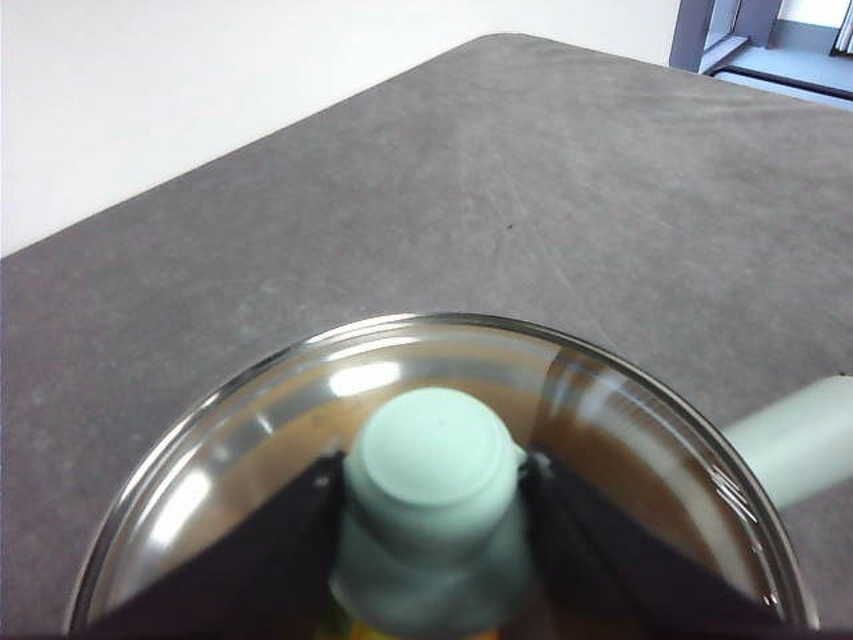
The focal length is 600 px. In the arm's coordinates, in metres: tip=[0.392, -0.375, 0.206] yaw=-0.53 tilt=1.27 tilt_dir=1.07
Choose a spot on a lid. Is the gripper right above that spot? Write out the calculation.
Lid: pixel (639, 442)
Spot straight below the gripper: (441, 466)
Offset right in the picture ≈ 0.053 m
Offset up in the picture ≈ 0.034 m
Picture right, in the arm's axes = (cos(yaw), sin(yaw)) = (cos(-0.53), sin(-0.53)) = (0.863, -0.506)
Picture up, in the arm's axes = (-sin(yaw), cos(yaw)) = (0.506, 0.863)
Move = offset right × picture right + offset up × picture up = 0.053 × (0.863, -0.506) + 0.034 × (0.506, 0.863) = (0.063, 0.003) m
New position = tip + move = (0.392, -0.375) + (0.063, 0.003) = (0.455, -0.372) m
Length of the move = √(0.063² + 0.003²) = 0.063 m
Lined up (within 0.02 m)? 0.063 ≥ 0.02, so no
